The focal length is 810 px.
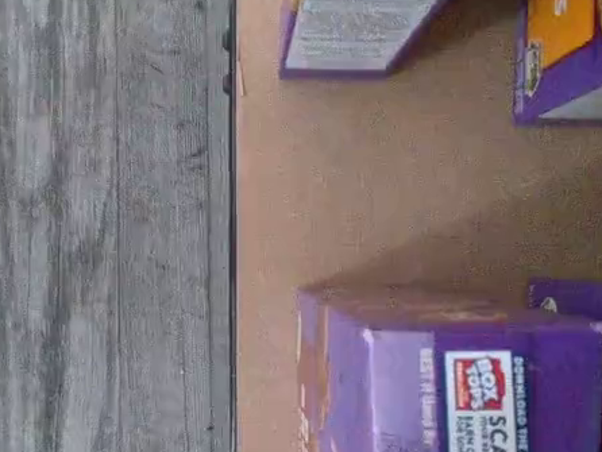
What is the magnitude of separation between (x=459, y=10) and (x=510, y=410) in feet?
0.81

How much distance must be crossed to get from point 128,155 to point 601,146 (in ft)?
0.75

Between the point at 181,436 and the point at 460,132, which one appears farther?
the point at 181,436

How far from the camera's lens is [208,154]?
0.43 meters

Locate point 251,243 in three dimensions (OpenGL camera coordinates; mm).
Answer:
(-22, -8, -358)

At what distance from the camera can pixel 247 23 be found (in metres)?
0.36

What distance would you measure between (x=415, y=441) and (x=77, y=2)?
34.1 centimetres

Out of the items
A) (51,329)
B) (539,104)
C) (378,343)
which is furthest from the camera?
(51,329)

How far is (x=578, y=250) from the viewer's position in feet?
1.21

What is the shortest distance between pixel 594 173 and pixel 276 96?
0.477ft

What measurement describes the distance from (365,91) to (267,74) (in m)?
0.04

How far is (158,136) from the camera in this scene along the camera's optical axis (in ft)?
1.40

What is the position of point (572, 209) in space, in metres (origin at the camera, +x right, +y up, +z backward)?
(0.121, 0.007, -0.368)

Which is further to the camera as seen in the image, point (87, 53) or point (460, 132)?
point (87, 53)

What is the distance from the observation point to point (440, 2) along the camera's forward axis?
0.26m

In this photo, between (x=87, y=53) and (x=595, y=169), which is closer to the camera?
(x=595, y=169)

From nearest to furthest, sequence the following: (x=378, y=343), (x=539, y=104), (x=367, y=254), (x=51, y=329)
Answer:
(x=378, y=343)
(x=539, y=104)
(x=367, y=254)
(x=51, y=329)

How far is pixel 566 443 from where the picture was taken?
0.16 m

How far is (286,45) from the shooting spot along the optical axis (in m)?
0.31

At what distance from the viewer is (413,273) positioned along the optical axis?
36.2cm

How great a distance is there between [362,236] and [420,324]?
0.647ft

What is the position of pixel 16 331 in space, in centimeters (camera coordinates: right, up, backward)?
(-14.7, -5.4, -41.5)

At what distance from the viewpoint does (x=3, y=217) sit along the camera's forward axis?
16.42 inches
